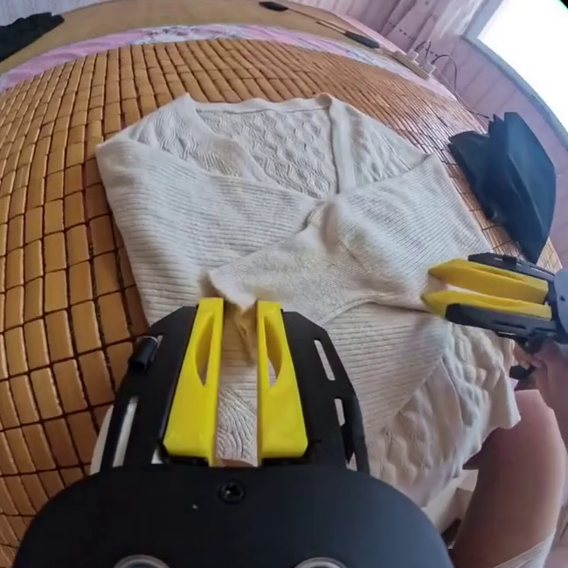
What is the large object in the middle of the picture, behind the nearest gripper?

A cream knitted sweater

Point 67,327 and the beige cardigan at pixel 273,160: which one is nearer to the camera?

point 67,327

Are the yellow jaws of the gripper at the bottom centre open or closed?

They are open, with a gap between them.

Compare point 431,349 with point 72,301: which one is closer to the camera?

point 72,301

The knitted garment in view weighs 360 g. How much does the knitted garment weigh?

360 g

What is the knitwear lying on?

A brown mat of small tiles

